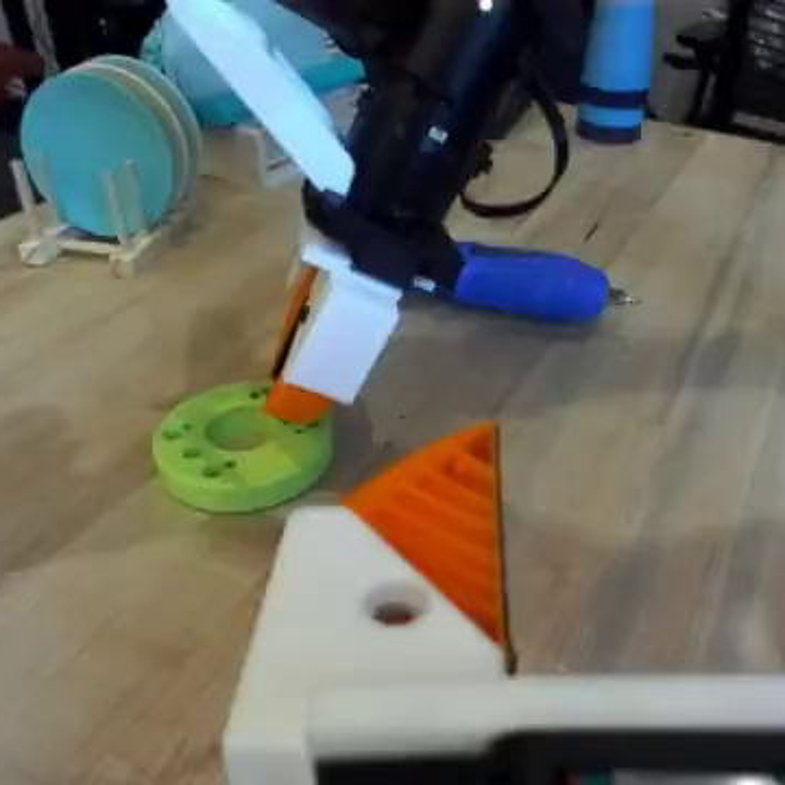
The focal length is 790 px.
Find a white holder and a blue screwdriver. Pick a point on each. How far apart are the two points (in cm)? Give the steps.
White holder: at (53, 238), depth ≈ 59.0 cm
Blue screwdriver: at (537, 284), depth ≈ 53.2 cm
Difference in the image plane ≈ 36.0 cm
Depth difference = 59.0 − 53.2 = 5.8 cm
Distance = √(difference in the image plane² + depth difference²) = √(36.0² + 5.8²) = 36.5 cm
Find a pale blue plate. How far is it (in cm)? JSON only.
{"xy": [90, 127], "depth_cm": 57.1}
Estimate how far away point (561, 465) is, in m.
0.438
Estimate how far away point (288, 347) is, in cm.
40.4
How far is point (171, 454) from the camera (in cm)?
39.7
